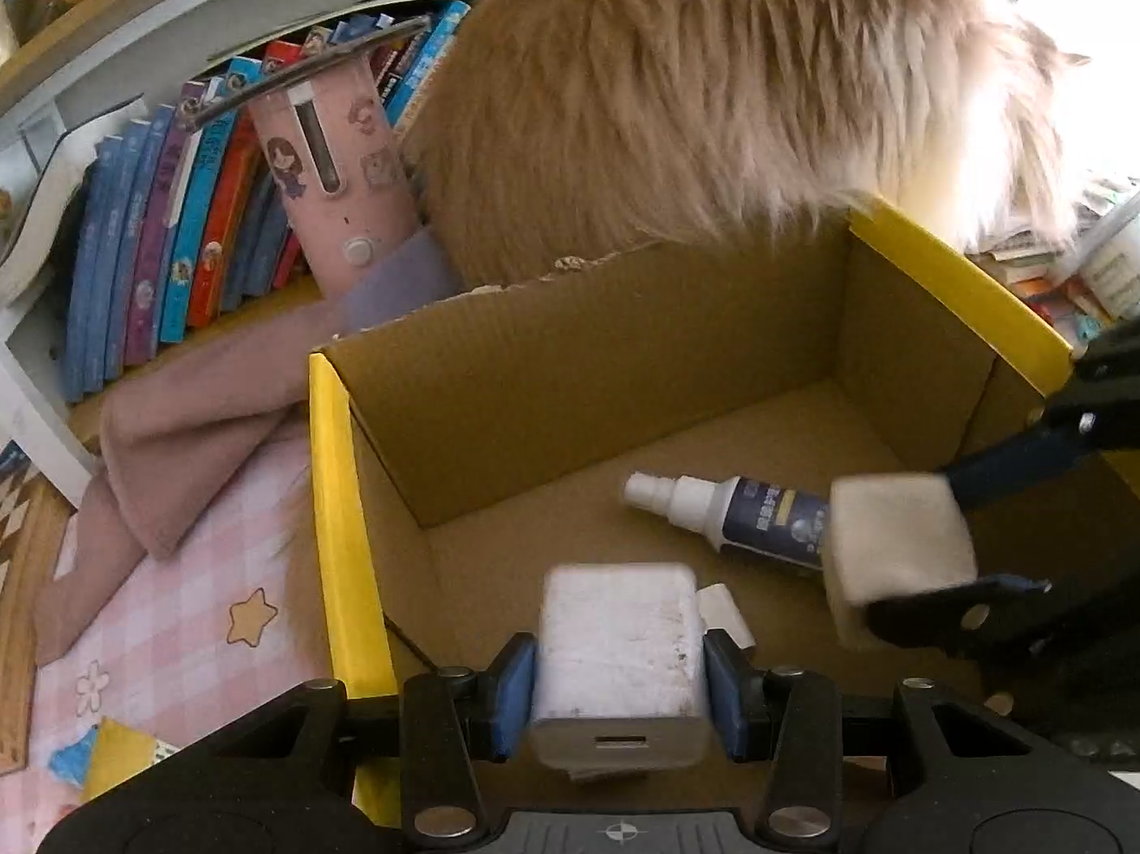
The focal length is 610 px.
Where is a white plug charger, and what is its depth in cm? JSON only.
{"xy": [619, 653], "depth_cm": 13.4}
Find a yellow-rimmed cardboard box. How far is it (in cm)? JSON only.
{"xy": [336, 507], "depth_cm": 15.6}
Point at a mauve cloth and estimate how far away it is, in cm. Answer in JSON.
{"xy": [186, 434], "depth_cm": 31.1}
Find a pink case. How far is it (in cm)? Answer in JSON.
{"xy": [332, 167], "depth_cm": 29.4}
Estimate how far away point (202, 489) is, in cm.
31.0
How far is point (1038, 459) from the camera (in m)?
0.14
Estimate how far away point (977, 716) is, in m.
0.08
